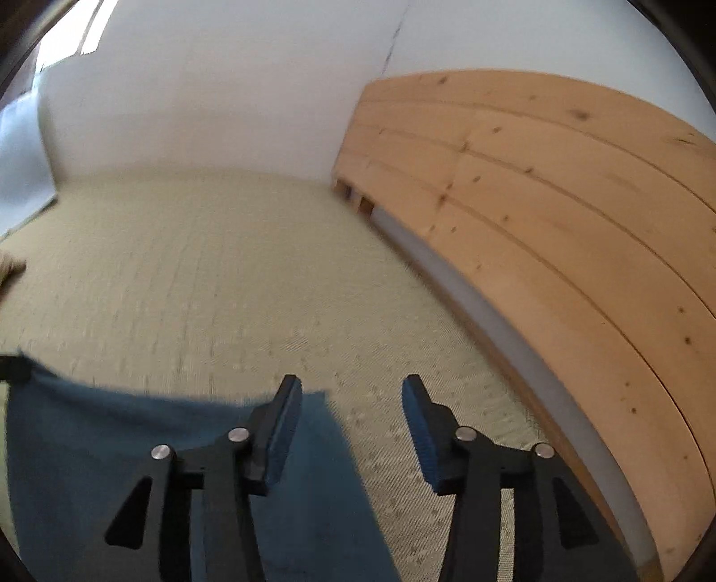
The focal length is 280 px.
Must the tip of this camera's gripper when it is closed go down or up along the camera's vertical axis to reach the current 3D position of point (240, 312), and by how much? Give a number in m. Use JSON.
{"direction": "up", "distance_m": 0.033}

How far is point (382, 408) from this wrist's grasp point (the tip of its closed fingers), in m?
0.176

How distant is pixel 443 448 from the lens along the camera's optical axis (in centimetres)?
7.3

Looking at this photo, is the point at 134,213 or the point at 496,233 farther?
the point at 134,213

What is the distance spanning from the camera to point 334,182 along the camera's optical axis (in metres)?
1.000

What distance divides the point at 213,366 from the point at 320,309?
186 mm

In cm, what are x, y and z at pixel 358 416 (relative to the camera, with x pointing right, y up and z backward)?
(0.6, -11.0, -27.0)

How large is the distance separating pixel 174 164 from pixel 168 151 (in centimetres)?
6.1

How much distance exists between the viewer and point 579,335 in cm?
24.7

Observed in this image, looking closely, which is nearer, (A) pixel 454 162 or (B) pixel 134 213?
(A) pixel 454 162

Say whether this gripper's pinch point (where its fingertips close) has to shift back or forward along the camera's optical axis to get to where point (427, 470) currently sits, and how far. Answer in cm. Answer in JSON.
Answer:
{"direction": "back", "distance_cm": 5.6}

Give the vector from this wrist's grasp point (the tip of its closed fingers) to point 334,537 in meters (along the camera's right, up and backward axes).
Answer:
(-0.015, -0.134, -0.023)

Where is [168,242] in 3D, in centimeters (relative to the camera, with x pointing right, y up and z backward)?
(-37.3, 13.6, -45.3)

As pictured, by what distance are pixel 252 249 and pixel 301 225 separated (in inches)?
8.71

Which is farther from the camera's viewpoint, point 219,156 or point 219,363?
point 219,156

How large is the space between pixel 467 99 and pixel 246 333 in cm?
57.3

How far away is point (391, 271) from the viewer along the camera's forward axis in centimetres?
59.9

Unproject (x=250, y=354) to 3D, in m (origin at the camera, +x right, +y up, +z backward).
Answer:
(-0.117, -0.051, -0.298)

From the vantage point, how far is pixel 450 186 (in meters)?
0.453

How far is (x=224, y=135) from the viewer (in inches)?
30.09

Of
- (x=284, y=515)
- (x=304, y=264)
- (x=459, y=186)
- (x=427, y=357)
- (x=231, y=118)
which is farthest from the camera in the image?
(x=231, y=118)

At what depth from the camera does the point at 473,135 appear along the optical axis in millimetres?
388

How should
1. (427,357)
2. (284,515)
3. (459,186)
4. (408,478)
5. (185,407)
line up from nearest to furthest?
(284,515) → (185,407) → (408,478) → (427,357) → (459,186)

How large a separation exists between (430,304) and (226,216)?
0.548m

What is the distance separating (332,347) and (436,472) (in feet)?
0.939

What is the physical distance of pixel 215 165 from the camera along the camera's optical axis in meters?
0.817

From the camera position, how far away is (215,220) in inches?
23.56
